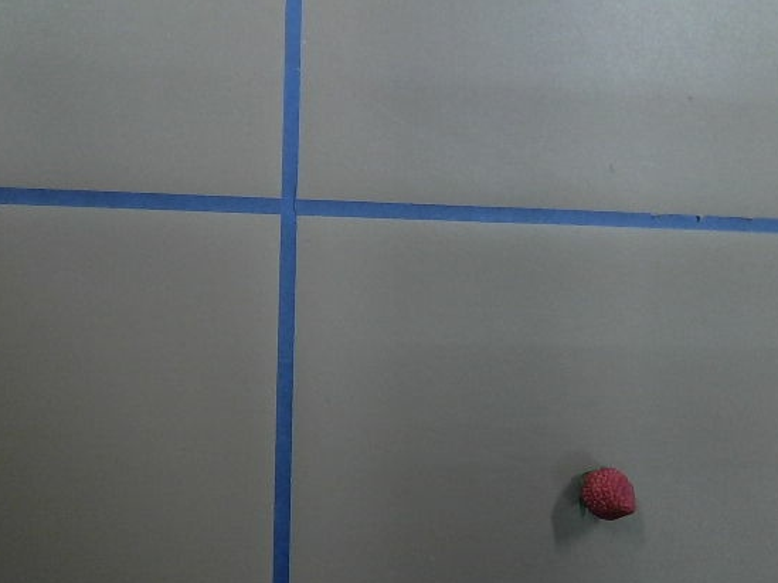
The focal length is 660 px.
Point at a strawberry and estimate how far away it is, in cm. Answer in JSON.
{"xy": [607, 490], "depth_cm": 38.9}
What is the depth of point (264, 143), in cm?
39.9
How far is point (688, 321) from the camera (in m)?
0.425
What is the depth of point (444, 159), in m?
0.410
